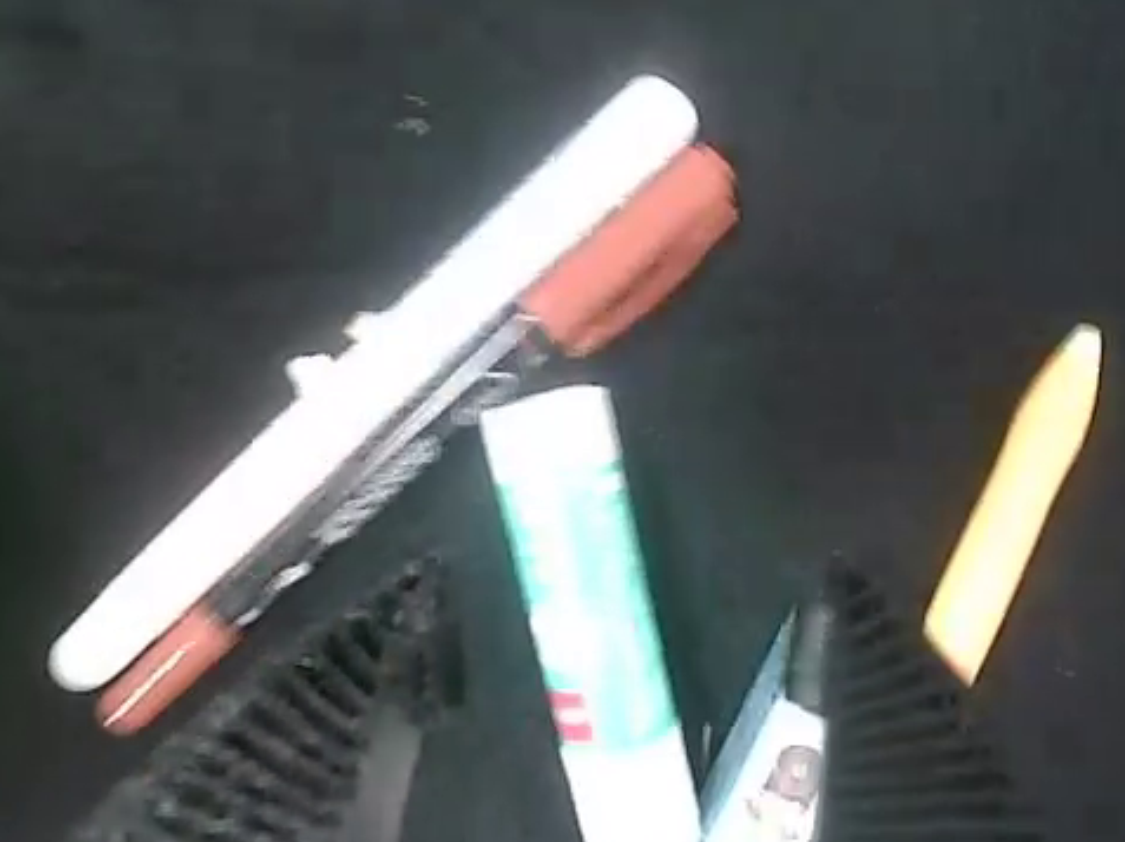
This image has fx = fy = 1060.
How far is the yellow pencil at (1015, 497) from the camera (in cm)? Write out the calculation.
Physical size ≈ 1.2 cm
Opposite edges: (985, 484), (1049, 513)
Size in the image = sqrt((1049 - 985)^2 + (513 - 484)^2) = 70 px
Distance = focal length * physical size / size in the image = 1060 * 1.2 / 70 = 18.2 cm
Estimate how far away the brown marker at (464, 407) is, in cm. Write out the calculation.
Physical size ≈ 14.7 cm
Opposite edges: (101, 723), (733, 174)
Size in the image = sqrt((733 - 101)^2 + (723 - 174)^2) = 837 px
Distance = focal length * physical size / size in the image = 1060 * 14.7 / 837 = 18.6 cm
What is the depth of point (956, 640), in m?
0.18
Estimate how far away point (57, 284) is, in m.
0.19
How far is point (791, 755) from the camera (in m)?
0.18
